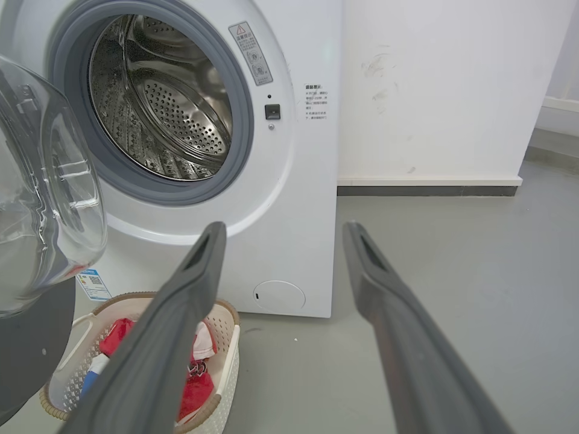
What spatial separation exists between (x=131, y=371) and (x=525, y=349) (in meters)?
0.806

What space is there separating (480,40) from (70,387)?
4.172ft

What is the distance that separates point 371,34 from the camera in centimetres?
86.4

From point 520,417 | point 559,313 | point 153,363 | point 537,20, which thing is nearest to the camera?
point 153,363

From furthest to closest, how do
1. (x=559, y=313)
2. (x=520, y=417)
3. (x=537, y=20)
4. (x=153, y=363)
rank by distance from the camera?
(x=537, y=20), (x=559, y=313), (x=520, y=417), (x=153, y=363)

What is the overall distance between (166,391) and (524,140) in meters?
1.265

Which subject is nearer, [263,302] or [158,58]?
[263,302]

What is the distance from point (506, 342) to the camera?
63.8 centimetres

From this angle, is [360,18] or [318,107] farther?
[360,18]

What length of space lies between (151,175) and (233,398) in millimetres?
454

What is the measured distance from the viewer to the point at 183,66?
76.7 centimetres

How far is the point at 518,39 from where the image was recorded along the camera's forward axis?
84.5 centimetres

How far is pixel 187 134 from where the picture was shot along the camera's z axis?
2.826 feet

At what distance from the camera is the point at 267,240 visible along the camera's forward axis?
0.556 metres

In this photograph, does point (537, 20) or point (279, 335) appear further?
point (537, 20)

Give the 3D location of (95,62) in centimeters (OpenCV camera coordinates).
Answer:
(-34.8, -27.8, 50.9)

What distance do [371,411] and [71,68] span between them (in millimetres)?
778

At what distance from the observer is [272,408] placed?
54.9cm

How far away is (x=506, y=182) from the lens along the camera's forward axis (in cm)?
107.7

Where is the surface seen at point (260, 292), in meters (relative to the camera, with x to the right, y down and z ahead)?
(-0.066, 0.163, 0.644)

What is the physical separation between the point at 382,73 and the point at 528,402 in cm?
88.2

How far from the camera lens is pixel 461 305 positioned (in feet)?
2.373

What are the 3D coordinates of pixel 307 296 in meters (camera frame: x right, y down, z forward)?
(0.036, 0.169, 0.637)
